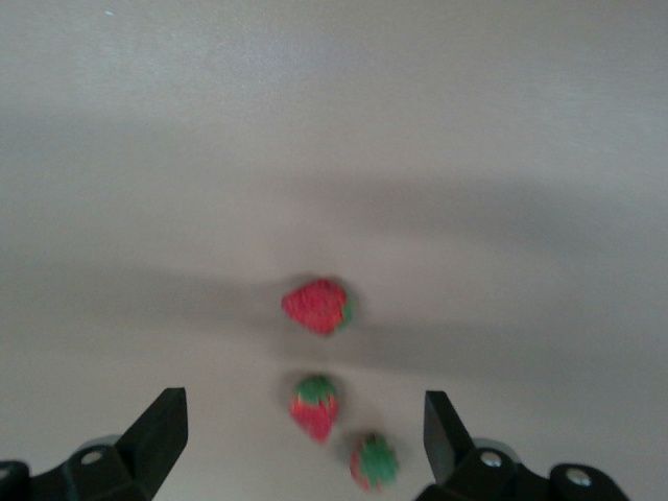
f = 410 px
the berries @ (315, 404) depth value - 0.24 metres.
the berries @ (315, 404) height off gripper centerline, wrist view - 0.04 metres down.
